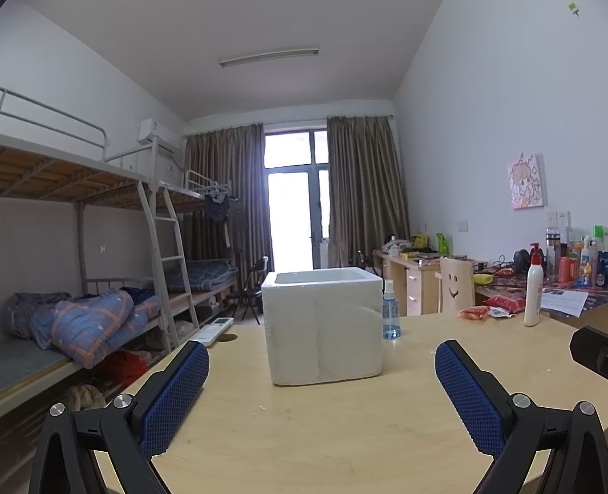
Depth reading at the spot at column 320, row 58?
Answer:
9.1 feet
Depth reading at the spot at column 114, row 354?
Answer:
4.8 feet
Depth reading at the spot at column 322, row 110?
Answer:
12.7 feet
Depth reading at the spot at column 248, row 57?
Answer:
8.4 feet
